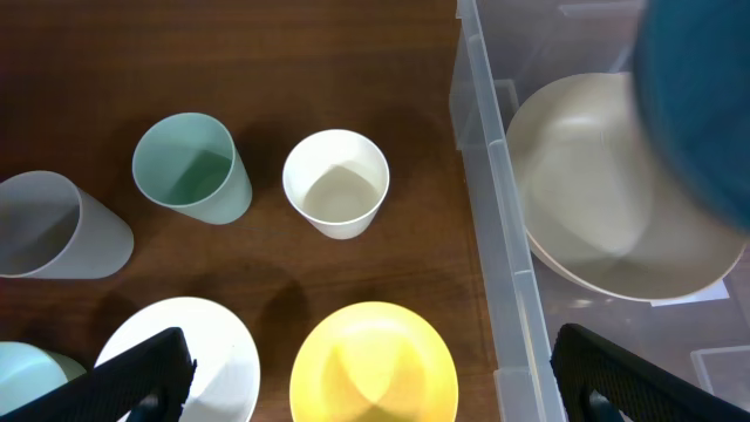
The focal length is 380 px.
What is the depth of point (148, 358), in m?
0.08
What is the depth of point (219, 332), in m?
0.30
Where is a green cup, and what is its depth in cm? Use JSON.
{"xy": [189, 169], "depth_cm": 34.0}
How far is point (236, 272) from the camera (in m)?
0.34
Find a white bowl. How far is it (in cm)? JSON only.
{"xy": [624, 235], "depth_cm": 35.2}
